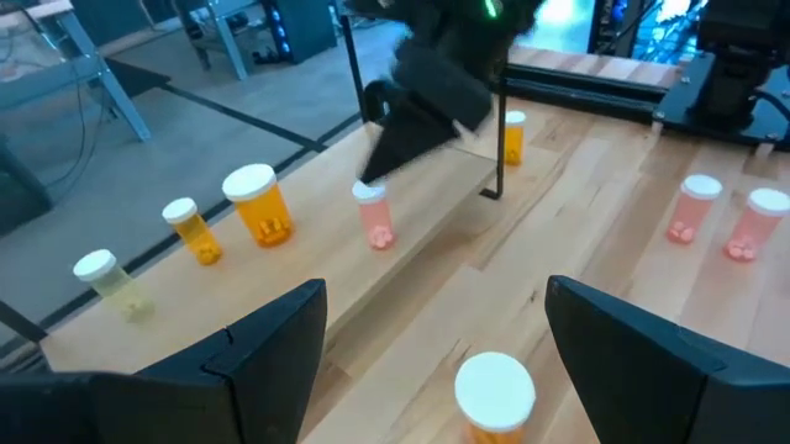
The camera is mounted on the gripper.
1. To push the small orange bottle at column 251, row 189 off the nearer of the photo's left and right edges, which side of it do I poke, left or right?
right
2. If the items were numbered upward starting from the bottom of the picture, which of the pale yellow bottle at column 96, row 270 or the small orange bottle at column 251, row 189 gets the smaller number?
the pale yellow bottle
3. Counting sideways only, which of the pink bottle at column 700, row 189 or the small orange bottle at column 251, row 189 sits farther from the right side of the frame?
the small orange bottle
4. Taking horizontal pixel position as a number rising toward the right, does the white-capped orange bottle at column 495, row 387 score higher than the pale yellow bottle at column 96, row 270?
yes
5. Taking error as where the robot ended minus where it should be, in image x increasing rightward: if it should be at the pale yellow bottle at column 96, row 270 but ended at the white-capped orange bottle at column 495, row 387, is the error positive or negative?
positive
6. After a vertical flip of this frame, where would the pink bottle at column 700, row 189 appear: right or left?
right
